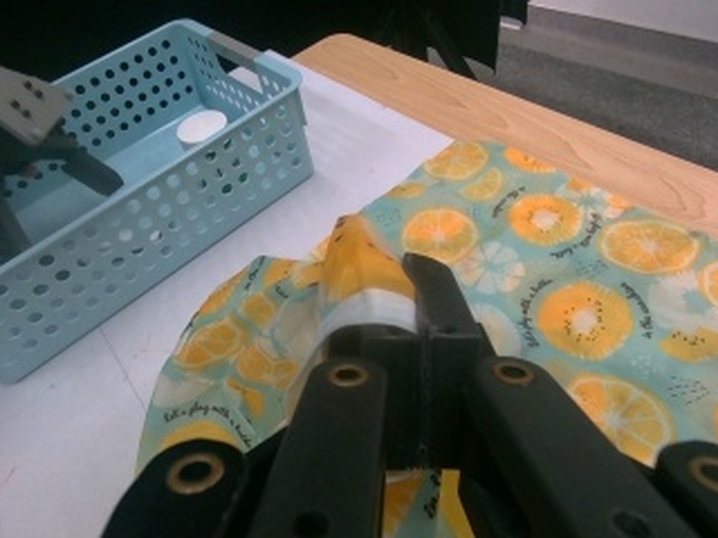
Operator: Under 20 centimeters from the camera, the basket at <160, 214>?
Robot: No
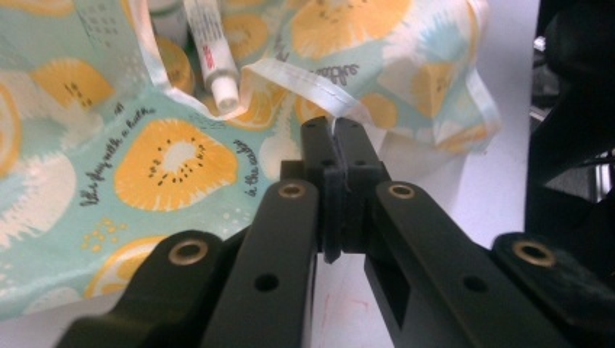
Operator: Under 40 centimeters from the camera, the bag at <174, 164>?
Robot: Yes
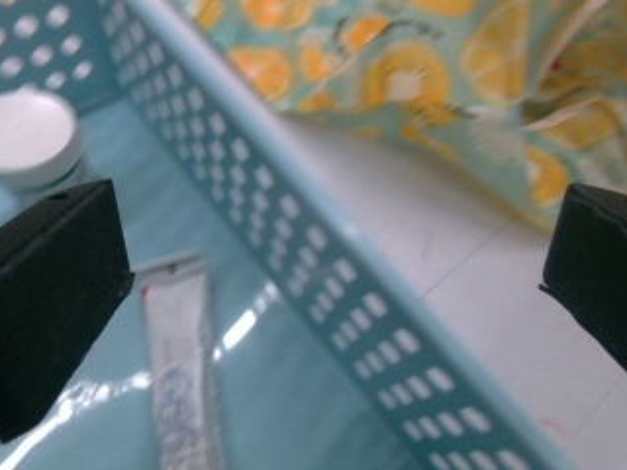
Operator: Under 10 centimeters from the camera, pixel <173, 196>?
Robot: No
